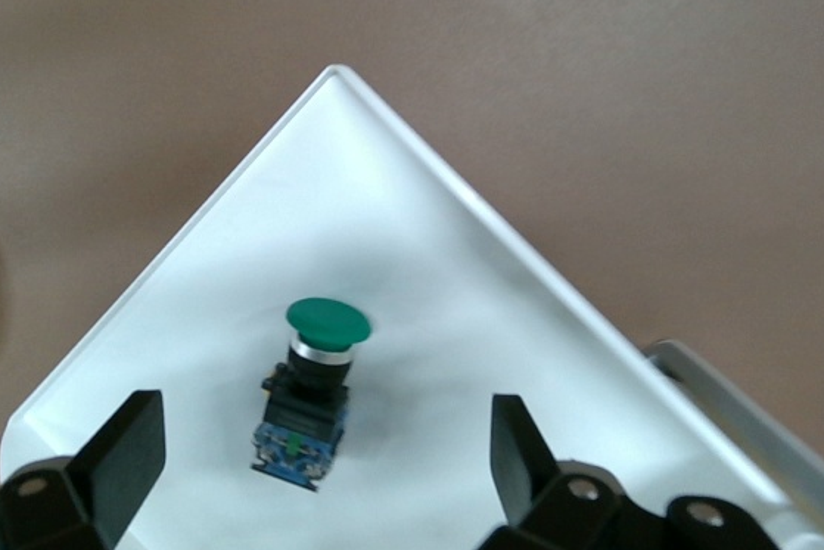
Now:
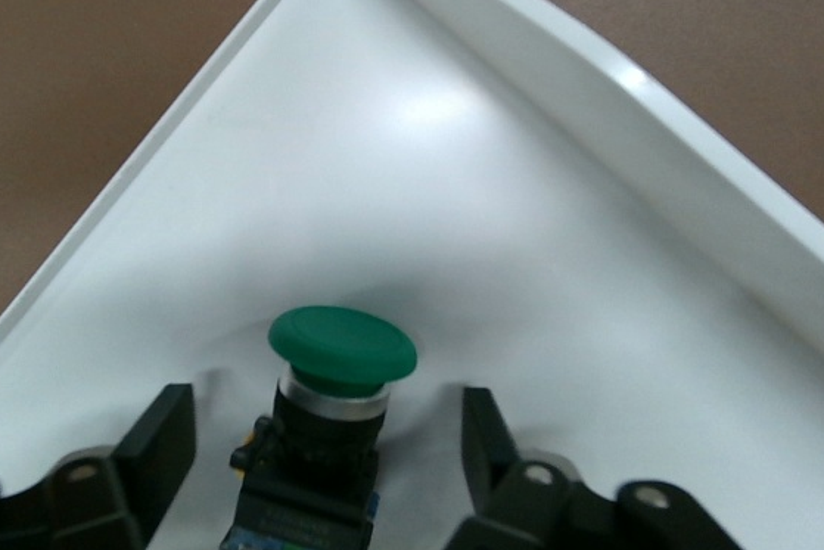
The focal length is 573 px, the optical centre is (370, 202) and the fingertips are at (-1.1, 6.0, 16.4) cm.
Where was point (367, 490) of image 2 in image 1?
[340, 405]
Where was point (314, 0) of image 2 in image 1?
[320, 110]
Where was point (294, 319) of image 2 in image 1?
[300, 305]
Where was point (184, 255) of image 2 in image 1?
[235, 263]
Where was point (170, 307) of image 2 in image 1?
[226, 294]
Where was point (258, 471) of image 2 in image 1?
[277, 391]
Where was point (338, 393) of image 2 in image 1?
[325, 349]
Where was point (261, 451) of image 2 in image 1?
[279, 381]
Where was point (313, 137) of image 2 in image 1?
[317, 194]
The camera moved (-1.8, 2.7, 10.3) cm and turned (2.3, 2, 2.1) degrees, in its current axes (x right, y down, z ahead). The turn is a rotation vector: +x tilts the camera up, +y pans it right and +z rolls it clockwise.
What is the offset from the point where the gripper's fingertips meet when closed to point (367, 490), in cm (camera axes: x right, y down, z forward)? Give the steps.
In image 1: (340, 405)
Lens distortion: small
With the camera's turn undone = (340, 405) rotated by (-2.3, -2, -2.1) degrees = (327, 433)
Shift in y = 433 − 490 = -57 px
Pixels from centre = 433 − 202 = 231 px
Depth = (focal length × move down − pixels from centre × move ahead) ÷ shift = (573 × 2.7 − 231 × 10.3) ÷ (-57) = (1547.1 − 2379.3) ÷ (-57) = -832.2 ÷ (-57) = 14.6 cm
Right of the camera = (x − centre x) × depth ÷ focal length = (367 − 370) × 14.6 ÷ 573 = -0.1 cm
Down from the camera = (y − centre y) × depth ÷ focal length = (490 − 202) × 14.6 ÷ 573 = 7.3 cm
From the fingertips = (right, down, depth) − fingertips = (-0.1, 7.3, 14.6) − (-1.1, 6.0, 16.4) = (1.0, 1.3, -1.8) cm
Between the fingers? maybe
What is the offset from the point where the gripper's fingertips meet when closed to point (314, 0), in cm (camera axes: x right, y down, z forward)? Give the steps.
In image 1: (320, 110)
Lens distortion: small
With the camera's turn undone = (320, 110) rotated by (-2.3, -2, -2.1) degrees = (297, 135)
Shift in y = 135 − 0 = 135 px
Pixels from centre = 135 − 202 = -67 px
Depth = (focal length × move down − pixels from centre × move ahead) ÷ shift = (573 × 2.7 − (-67) × 10.3) ÷ 135 = (1547.1 − (-690.1)) ÷ 135 = 2237.2 ÷ 135 = 16.6 cm
Right of the camera = (x − centre x) × depth ÷ focal length = (314 − 370) × 16.6 ÷ 573 = -1.6 cm
Down from the camera = (y − centre y) × depth ÷ focal length = (0 − 202) × 16.6 ÷ 573 = -5.9 cm
From the fingertips = (right, down, depth) − fingertips = (-1.6, -5.9, 16.6) − (-1.1, 6.0, 16.4) = (-0.5, -11.9, 0.2) cm
Between the fingers? no
